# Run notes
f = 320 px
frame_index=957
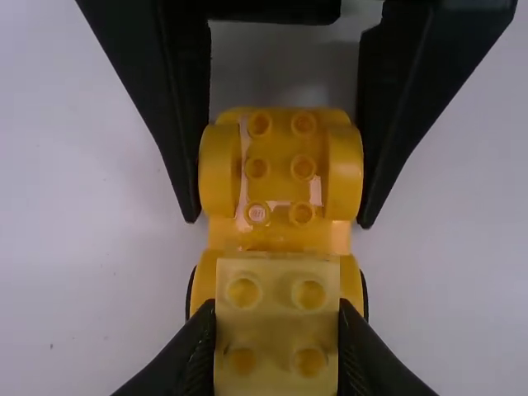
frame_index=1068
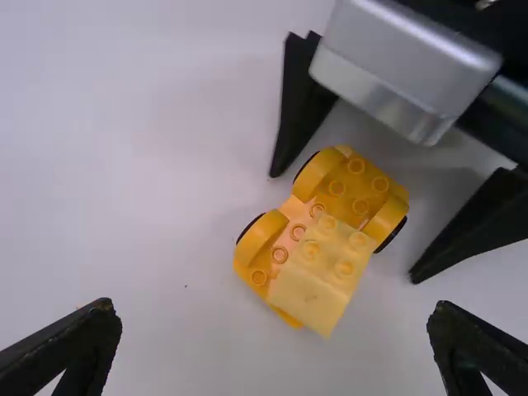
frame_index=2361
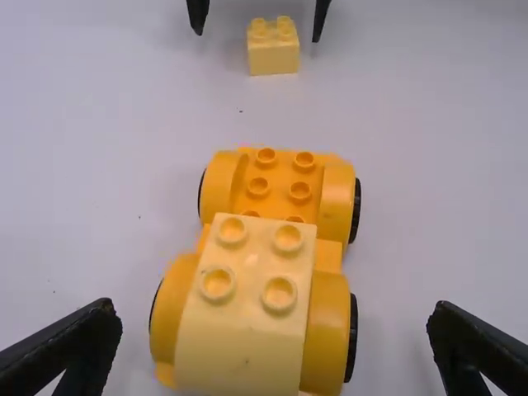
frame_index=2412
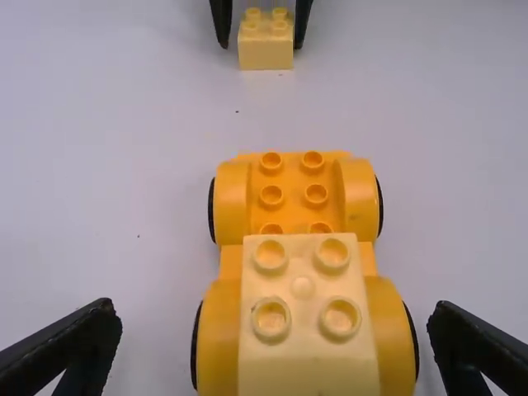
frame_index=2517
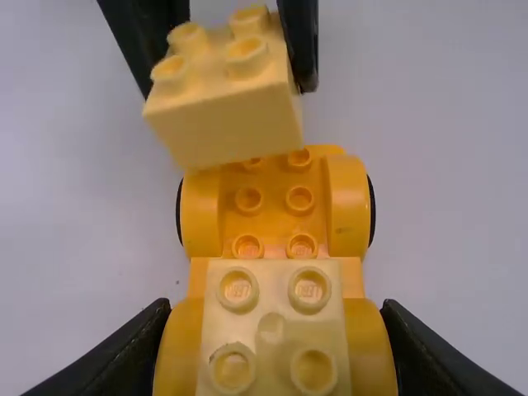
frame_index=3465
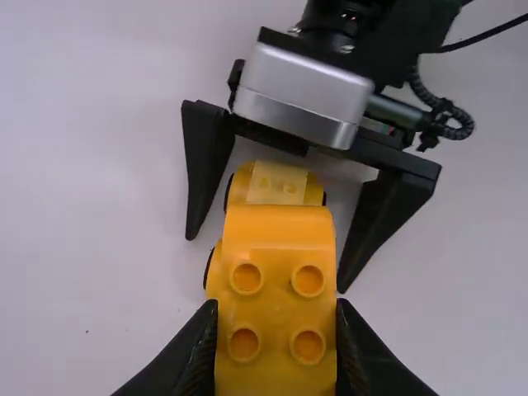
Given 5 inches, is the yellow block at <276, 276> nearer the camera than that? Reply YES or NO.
YES
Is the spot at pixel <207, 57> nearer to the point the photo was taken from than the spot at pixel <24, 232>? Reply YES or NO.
NO
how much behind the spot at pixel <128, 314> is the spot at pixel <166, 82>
Approximately 2.4 inches.
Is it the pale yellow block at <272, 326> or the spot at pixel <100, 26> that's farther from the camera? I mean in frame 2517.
The spot at pixel <100, 26> is the more distant one.
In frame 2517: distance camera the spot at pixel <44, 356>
4.4 inches or so.
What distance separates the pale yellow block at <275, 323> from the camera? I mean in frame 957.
Close to 3.4 inches.
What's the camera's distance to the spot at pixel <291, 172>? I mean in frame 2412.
I'd estimate 4.9 inches.
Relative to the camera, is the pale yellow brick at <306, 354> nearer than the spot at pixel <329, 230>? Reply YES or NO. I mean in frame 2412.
YES
